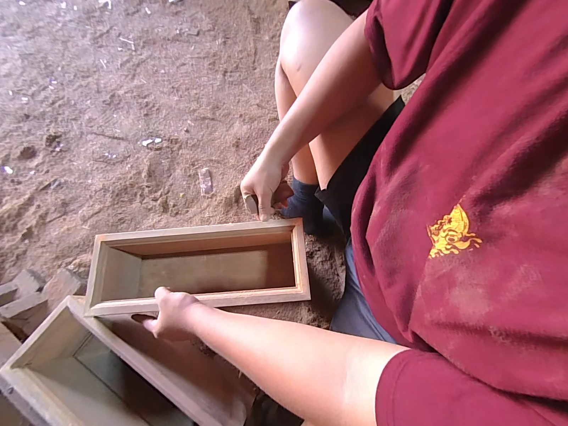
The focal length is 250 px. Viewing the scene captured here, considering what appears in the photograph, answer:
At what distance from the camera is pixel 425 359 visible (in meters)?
0.21

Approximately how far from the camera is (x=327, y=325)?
2.036 feet

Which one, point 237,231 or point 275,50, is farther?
point 275,50

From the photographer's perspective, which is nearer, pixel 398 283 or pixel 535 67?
pixel 535 67

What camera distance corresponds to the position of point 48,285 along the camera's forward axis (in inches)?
25.68

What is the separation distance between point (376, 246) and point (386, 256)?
1.5 centimetres

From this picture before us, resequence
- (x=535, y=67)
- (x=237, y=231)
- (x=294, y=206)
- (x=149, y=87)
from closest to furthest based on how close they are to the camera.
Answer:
1. (x=535, y=67)
2. (x=237, y=231)
3. (x=294, y=206)
4. (x=149, y=87)

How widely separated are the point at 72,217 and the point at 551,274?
998mm

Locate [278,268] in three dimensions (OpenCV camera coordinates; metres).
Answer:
(-0.012, 0.124, 0.563)

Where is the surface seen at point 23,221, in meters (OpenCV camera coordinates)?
(-0.767, 0.026, 0.740)

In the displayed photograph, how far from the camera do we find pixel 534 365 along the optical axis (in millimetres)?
137

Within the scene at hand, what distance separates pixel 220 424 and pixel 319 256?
1.399 feet

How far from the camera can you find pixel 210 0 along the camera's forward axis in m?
1.07

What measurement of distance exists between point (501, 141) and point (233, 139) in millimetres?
794

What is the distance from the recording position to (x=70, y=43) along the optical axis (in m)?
1.03

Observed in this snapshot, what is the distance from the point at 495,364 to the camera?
0.16 metres

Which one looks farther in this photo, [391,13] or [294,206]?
[294,206]

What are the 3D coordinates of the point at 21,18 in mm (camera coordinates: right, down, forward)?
(-1117, -827, 1065)

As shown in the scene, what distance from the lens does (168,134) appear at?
87.2 cm

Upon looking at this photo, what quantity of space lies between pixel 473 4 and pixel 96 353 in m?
0.87

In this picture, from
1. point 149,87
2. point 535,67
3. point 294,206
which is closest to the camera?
point 535,67

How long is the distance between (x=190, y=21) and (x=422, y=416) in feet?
4.58

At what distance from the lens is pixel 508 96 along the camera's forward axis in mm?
159
